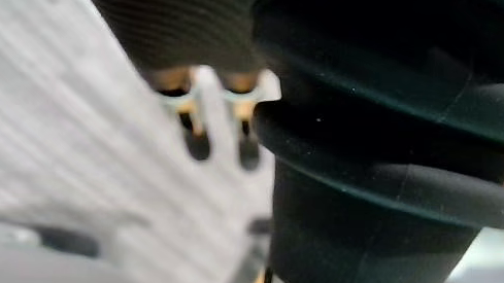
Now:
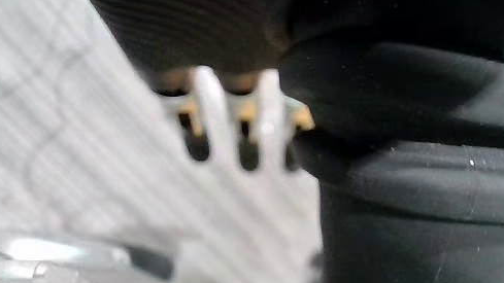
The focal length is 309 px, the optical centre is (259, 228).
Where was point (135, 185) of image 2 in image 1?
[43, 159]
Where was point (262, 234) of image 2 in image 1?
[197, 204]
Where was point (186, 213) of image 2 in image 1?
[109, 188]
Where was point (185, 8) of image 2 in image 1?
on the gripper
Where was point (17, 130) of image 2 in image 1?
out of view
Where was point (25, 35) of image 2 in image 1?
out of view
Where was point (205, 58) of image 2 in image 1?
on the gripper
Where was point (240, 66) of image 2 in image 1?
on the gripper
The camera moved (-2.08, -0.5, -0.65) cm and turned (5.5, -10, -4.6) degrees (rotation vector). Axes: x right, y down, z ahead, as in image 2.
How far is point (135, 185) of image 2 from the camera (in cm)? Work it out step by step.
In image 1: (43, 159)
Lens distortion: small
With the camera's turn undone = (43, 159) rotated by (-5.5, 10, 4.6) degrees = (122, 181)
Disparity in x = 122 - 135 = -13 px
Pixels from centre = 122 - 259 = -137 px
Depth = (focal length * move right - pixels from centre * move ahead) / disparity = (309 * (-2.08) - (-137) * (-0.65)) / (-13) = (-642.72 - 89.05) / (-13) = -731.77 / (-13) = 56.3 cm
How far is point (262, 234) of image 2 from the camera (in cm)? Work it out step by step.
In image 1: (197, 204)
Lens distortion: small
With the camera's turn undone = (197, 204) rotated by (-5.5, 10, 4.6) degrees = (253, 231)
Disparity in x = 253 - 262 = -9 px, too small to triangulate
Depth by eye: about 70.7 cm
